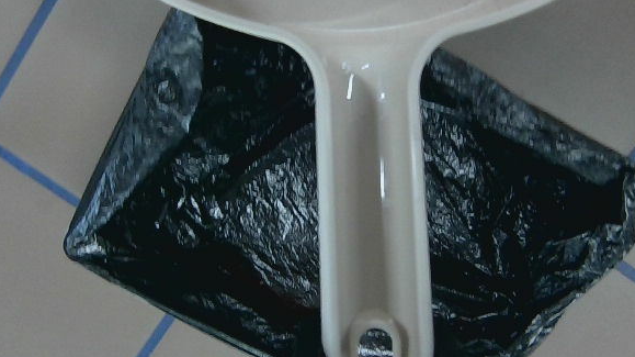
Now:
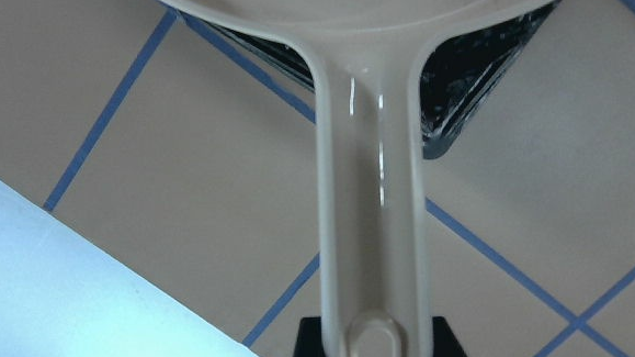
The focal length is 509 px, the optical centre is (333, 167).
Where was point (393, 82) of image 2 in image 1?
moved
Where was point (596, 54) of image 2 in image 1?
[585, 307]
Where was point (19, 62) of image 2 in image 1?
[46, 325]
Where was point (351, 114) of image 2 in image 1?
moved
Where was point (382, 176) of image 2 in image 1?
moved
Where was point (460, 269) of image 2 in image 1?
out of view
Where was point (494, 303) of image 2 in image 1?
out of view
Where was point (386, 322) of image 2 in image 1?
moved
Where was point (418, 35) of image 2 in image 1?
moved
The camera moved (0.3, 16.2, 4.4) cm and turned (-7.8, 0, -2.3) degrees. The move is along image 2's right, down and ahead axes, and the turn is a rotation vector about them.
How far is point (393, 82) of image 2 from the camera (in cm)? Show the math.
In image 1: it moved, so can't triangulate
Estimated depth ≈ 15.2 cm
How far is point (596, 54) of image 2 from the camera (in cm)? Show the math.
In image 1: (585, 307)
Lens distortion: small
Without the rotation = (585, 307) rotated by (7.8, 0, 2.3) degrees = (574, 244)
Parallax in y = 244 - 54 = 190 px
Pixels from centre = 244 - 167 = 77 px
Depth = (focal length · move down - pixels from centre · move ahead) / parallax = (509 · 16.2 - 77 · 4.4) / 190 = (8245.8 - 338.8) / 190 = 7907 / 190 = 41.6 cm
